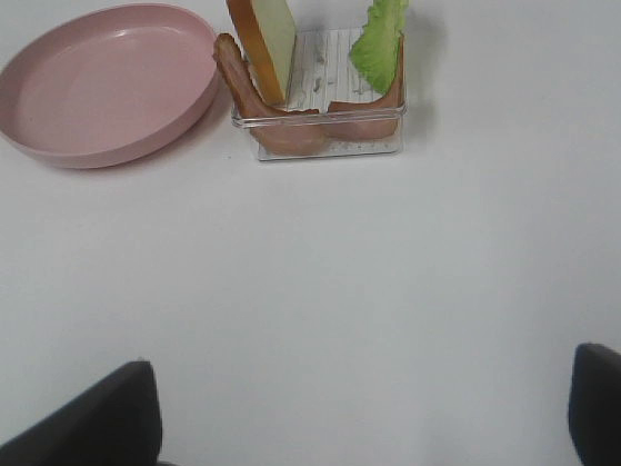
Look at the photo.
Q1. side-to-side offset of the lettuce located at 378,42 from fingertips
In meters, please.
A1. 0.026 meters right

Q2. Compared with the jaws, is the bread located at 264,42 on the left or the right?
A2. left

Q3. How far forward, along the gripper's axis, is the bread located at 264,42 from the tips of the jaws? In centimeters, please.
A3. approximately 34.4 centimeters

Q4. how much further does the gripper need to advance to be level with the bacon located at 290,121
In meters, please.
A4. approximately 0.319 meters

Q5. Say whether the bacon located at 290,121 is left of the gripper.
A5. yes

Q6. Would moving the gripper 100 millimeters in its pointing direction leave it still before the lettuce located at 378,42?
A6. yes

